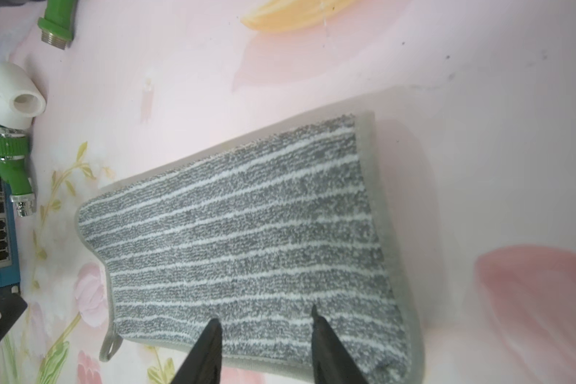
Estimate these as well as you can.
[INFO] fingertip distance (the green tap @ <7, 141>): 16.6in
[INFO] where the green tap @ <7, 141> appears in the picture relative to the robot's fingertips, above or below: above
